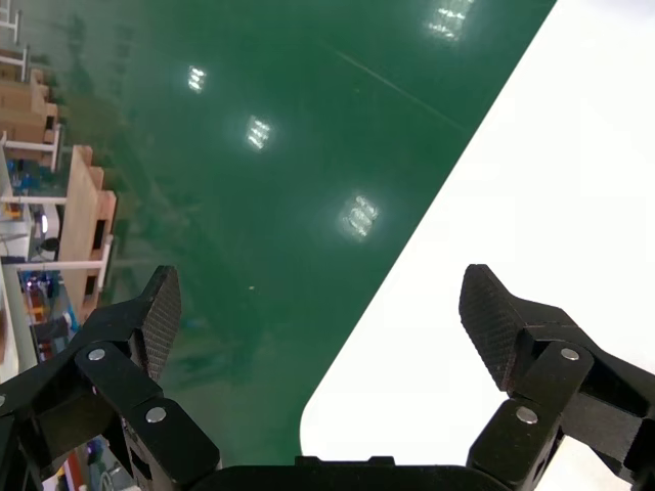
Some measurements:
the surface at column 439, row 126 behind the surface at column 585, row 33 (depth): 3.7 inches
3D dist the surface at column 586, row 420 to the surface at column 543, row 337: 0.8 inches
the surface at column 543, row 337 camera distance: 4.6 inches
